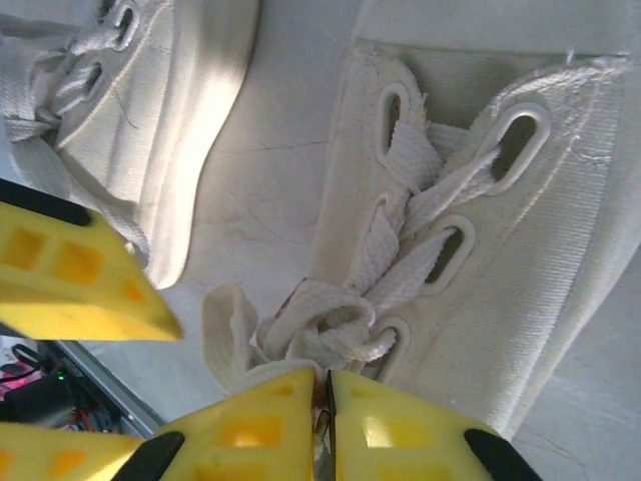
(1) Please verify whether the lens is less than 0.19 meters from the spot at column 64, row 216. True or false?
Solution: true
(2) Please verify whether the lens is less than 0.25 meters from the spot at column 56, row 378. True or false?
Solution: false
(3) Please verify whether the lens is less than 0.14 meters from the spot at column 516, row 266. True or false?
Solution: true
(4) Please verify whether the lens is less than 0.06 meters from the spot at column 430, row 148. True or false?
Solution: false
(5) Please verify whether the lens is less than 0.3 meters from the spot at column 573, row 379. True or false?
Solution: true
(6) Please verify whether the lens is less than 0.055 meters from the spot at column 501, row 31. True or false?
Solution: false
